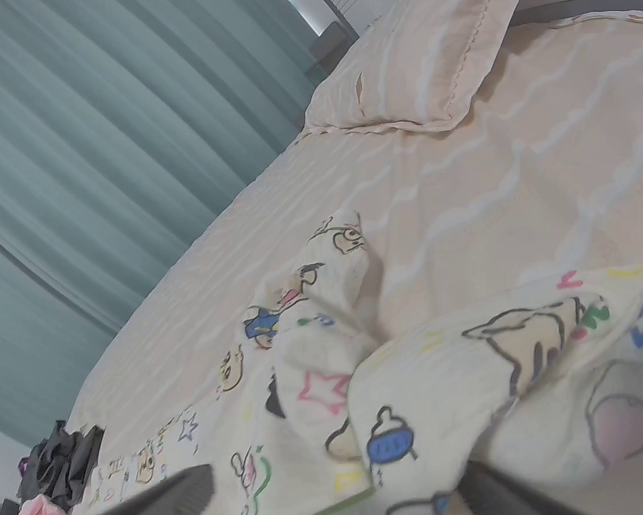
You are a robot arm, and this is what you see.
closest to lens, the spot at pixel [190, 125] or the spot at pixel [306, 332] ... spot at pixel [306, 332]
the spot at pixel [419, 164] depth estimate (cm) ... 27.7
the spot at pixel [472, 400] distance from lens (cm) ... 7.3
